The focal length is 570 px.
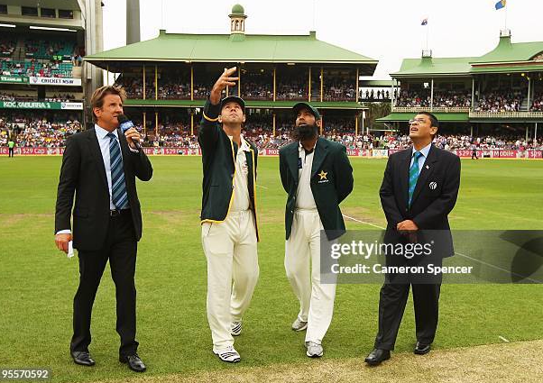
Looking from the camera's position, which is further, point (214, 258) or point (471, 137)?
point (471, 137)

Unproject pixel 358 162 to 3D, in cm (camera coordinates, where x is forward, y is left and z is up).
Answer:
(4014, -615, 204)

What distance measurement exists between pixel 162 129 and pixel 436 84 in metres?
31.7

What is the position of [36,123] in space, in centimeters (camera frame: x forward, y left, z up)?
(6003, 2483, 715)

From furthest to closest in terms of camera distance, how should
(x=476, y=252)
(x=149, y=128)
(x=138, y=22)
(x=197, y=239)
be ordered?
(x=149, y=128) → (x=138, y=22) → (x=197, y=239) → (x=476, y=252)

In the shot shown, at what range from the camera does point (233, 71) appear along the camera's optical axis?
4.80 metres

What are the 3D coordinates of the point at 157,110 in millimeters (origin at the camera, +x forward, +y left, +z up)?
(60769, 12203, 8682)

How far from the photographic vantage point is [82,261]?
4774 millimetres

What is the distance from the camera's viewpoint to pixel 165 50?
199 feet

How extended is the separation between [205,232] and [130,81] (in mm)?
60158

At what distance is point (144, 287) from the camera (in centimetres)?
725

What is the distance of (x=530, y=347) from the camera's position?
16.9 ft

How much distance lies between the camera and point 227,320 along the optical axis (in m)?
5.05

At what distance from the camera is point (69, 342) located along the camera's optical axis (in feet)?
17.2

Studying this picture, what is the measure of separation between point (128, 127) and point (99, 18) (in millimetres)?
74917

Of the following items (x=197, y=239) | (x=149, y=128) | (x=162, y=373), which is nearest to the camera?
(x=162, y=373)

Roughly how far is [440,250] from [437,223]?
28cm

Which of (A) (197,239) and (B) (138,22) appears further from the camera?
(B) (138,22)

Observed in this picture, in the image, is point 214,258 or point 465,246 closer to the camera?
point 214,258

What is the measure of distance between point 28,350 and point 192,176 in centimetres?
2185

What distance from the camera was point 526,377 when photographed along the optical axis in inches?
177

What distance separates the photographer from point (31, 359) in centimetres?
480

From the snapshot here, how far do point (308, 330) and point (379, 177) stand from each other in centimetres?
2238
